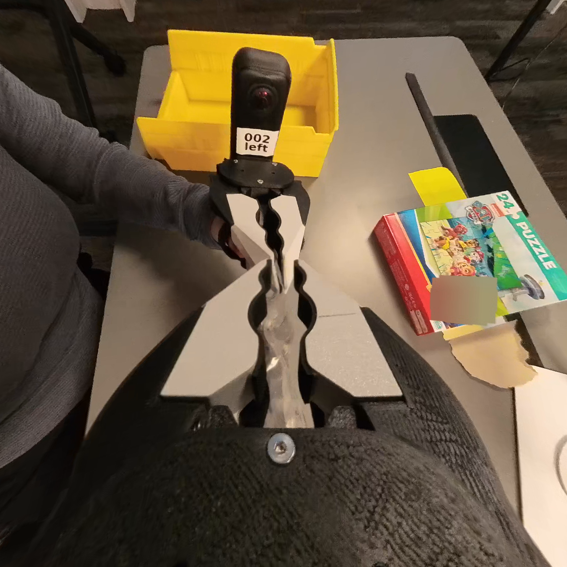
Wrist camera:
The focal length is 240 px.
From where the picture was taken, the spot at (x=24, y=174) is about 25.4 centimeters away.
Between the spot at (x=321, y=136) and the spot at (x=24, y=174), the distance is 35.6 centimeters.
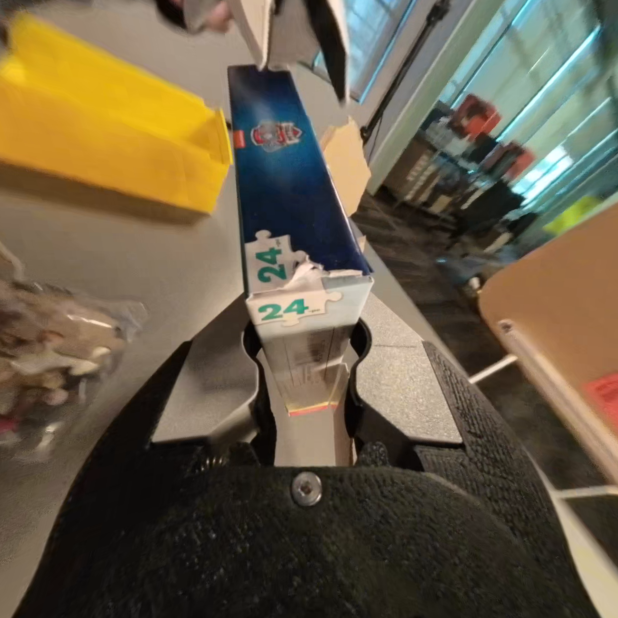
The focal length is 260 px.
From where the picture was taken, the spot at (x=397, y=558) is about 4.2 centimeters away.
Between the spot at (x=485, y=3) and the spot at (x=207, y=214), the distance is 366.3 centimeters.
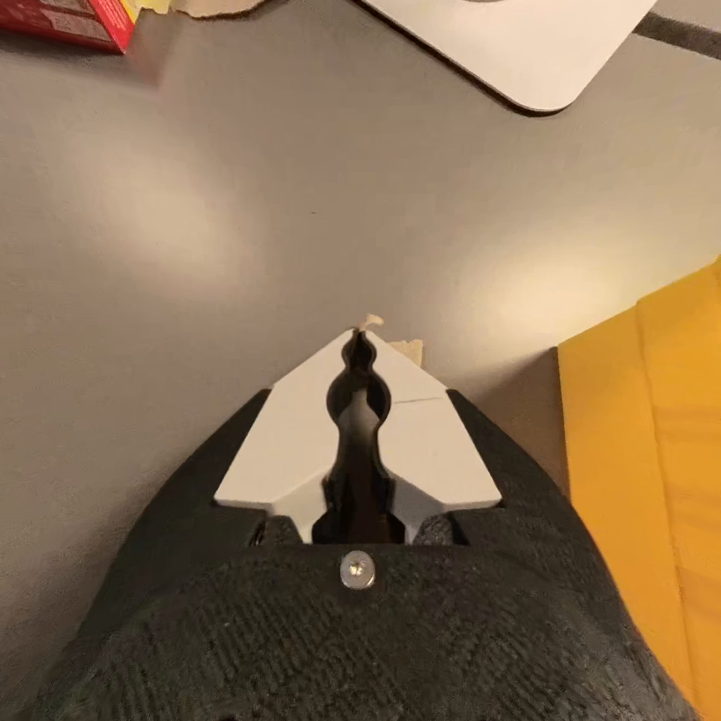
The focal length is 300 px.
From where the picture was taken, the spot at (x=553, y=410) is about 15.3 centimeters away.
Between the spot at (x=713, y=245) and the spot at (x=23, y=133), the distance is 39.6 centimeters.
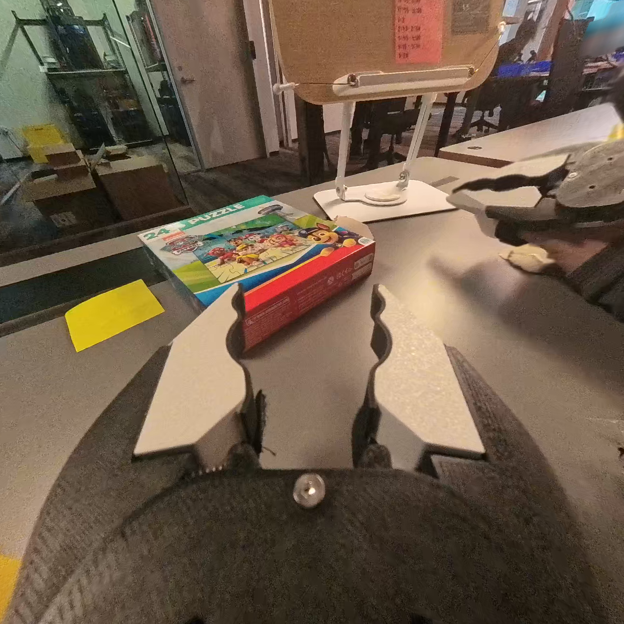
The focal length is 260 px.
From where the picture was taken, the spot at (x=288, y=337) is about 23.4 centimeters away.
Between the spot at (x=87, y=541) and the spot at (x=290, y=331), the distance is 19.4 centimeters.
